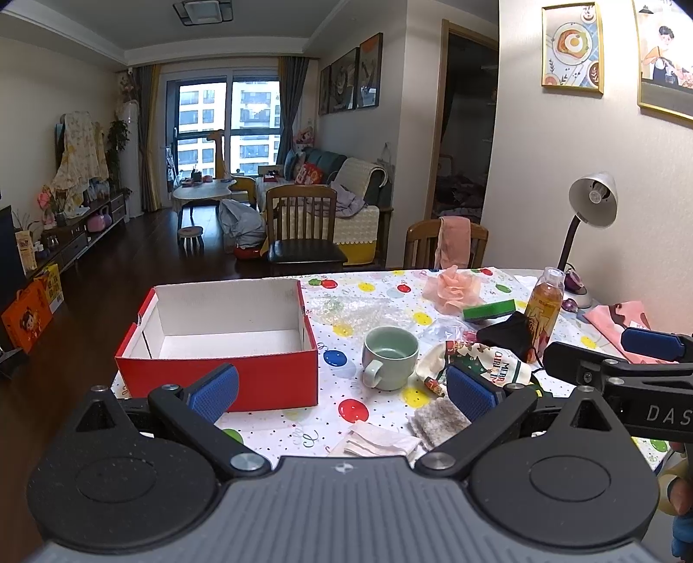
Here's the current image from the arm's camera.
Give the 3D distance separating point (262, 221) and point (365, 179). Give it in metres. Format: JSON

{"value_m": 0.94}

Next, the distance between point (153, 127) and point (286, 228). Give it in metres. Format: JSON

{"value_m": 3.57}

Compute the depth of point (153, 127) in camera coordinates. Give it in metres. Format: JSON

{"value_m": 3.76}

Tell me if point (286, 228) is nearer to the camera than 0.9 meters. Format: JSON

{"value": false}

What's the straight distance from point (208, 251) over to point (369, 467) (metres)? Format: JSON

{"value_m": 3.19}

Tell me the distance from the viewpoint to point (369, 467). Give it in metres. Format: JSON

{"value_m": 0.05}

